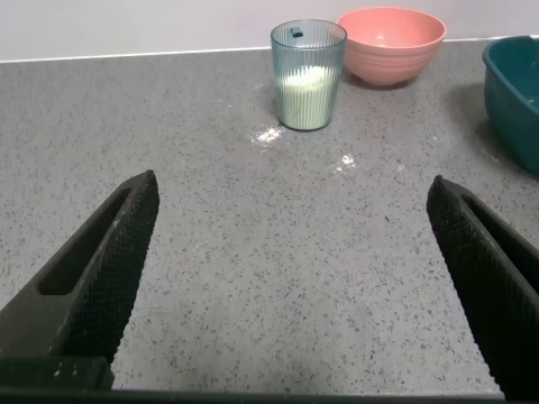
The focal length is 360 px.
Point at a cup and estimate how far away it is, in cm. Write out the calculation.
Location: (313, 97)
Opposite edges: (274, 75), (340, 75)
Span in the image = 340 - 274 = 66 px
Real span ≈ 7.4 cm
Depth = focal length * real span / span in the image = 360 * 7.4 / 66 = 40.4 cm
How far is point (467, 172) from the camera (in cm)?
38.9
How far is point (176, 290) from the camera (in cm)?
30.2
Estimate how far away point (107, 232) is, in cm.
9.1
